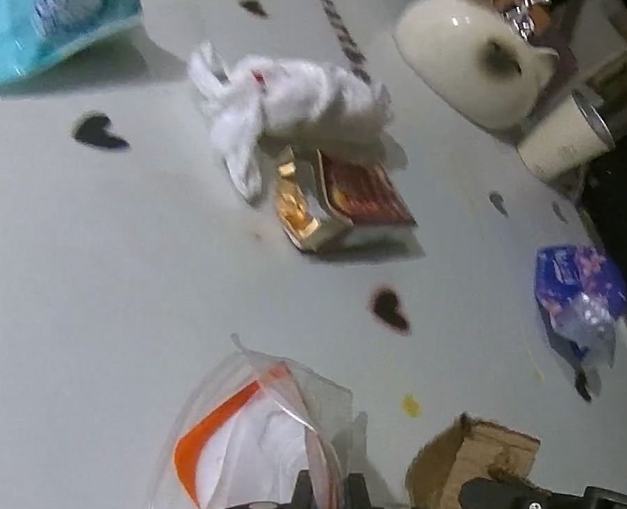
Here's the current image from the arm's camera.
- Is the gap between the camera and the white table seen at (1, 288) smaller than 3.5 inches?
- nope
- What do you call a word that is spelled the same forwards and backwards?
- A word that reads the same in both directions is called a palindrome.
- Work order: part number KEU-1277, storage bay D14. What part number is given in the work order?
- The part number is KEU-1277.
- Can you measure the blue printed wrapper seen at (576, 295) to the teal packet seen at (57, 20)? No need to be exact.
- roughly 16 inches
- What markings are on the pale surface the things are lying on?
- It has dark heart-shaped markings scattered across it.
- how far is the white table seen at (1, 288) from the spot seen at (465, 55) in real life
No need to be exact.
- roughly 18 inches
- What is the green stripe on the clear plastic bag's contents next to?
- The stripe is orange, not green; it's next to something white.
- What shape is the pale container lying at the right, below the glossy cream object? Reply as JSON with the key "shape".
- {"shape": "cylinder"}
